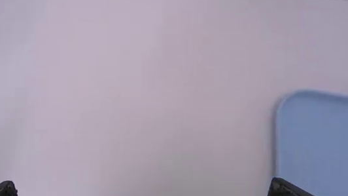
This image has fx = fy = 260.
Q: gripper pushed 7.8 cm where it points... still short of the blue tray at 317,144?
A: yes
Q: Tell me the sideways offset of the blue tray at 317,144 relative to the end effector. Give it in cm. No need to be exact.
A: 17 cm right, roughly.
